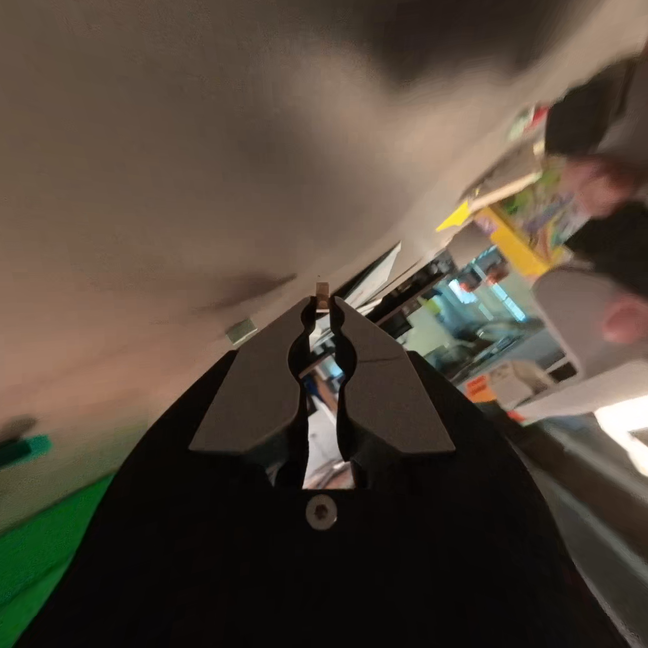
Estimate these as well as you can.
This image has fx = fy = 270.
<question>Between the spot at pixel (567,463) and the spot at pixel (218,190), which is further from where the shot was taken?</question>
<answer>The spot at pixel (567,463)</answer>
<question>Can you tell if the spot at pixel (179,211) is closer to the camera than the spot at pixel (627,535)?</question>
<answer>Yes</answer>
<question>Would you say the spot at pixel (496,137) sits under 0.4 meters away from the camera?</question>
<answer>Yes</answer>
